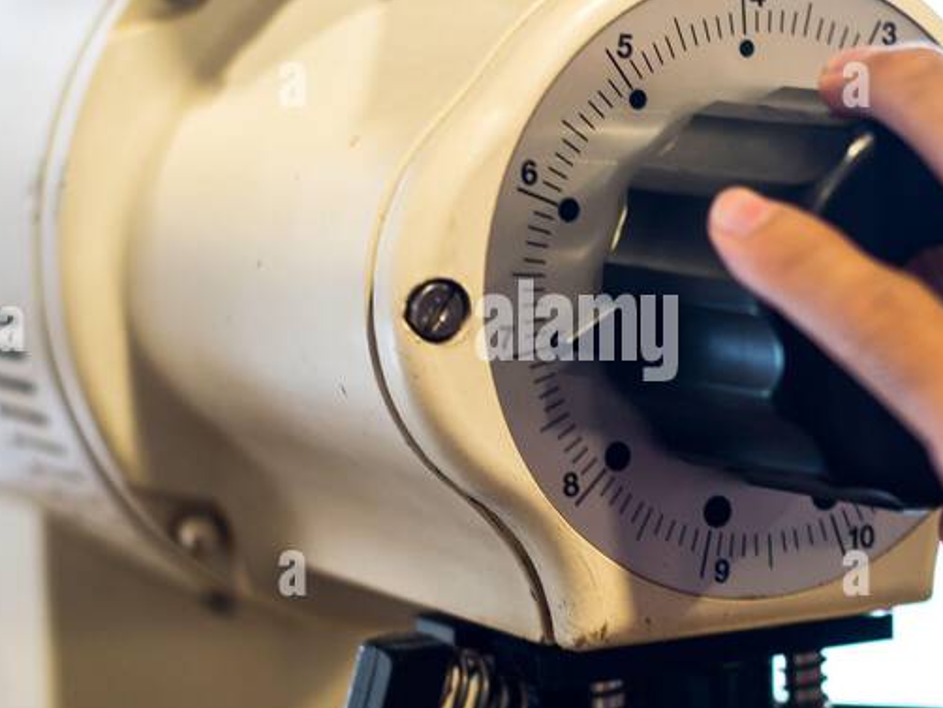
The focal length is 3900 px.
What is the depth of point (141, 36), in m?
0.780
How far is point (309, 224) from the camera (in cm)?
69.7
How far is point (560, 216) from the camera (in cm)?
67.4
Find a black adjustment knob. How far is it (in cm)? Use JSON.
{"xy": [757, 348], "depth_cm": 65.5}
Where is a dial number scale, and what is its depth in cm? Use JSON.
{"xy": [577, 243], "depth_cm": 67.6}
